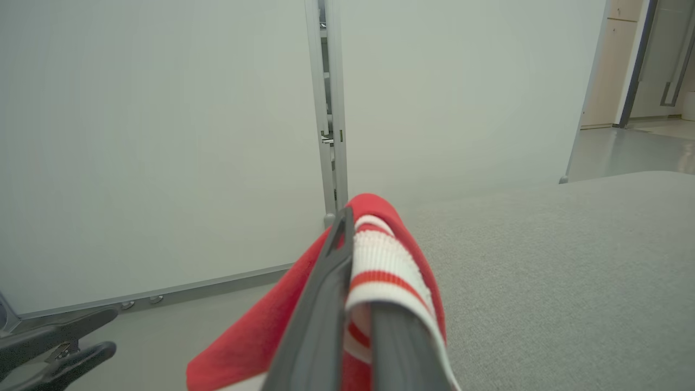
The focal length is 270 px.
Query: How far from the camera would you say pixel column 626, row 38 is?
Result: Pixel column 626, row 38 sits about 2335 millimeters away.
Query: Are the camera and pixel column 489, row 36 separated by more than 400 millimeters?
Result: yes
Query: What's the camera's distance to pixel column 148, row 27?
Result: Roughly 556 millimeters.
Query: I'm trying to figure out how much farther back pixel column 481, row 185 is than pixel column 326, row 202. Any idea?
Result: 123 millimeters farther.
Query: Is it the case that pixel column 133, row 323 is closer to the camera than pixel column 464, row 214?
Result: no
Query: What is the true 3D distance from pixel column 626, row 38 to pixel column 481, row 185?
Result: Just about 2919 millimeters.
